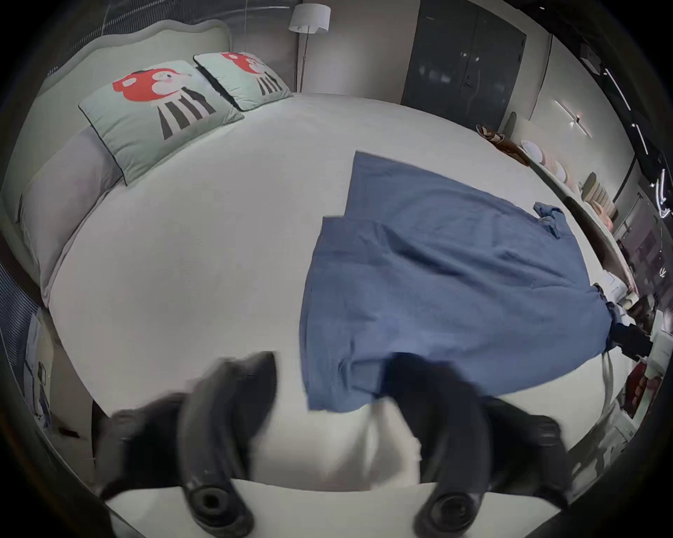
<question>So how far away from us is the surface at 292,147 in this picture? A rough figure will do.</question>
<answer>Approx. 31 centimetres.</answer>
<question>Depth reading at the surface at 308,190? A rough figure will do.</question>
<answer>Approx. 23 centimetres.</answer>
<question>How much further away from here is the surface at 303,130 than the surface at 238,229? A rough figure will do.</question>
<answer>Approx. 19 centimetres.</answer>
<question>Depth reading at the surface at 310,164? A rough figure will do.</question>
<answer>Approx. 28 centimetres.</answer>
